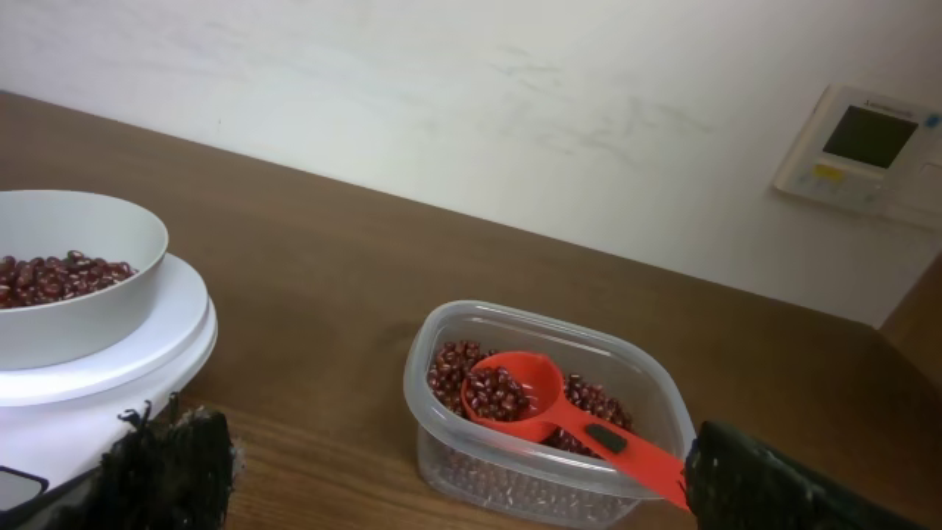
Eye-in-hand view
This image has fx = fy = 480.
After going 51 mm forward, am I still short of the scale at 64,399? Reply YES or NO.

YES

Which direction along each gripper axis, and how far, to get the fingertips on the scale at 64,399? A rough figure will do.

Shift 200 mm left, 87 mm down and 111 mm forward.

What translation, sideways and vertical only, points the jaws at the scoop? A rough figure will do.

Shift 80 mm right and 103 mm down.

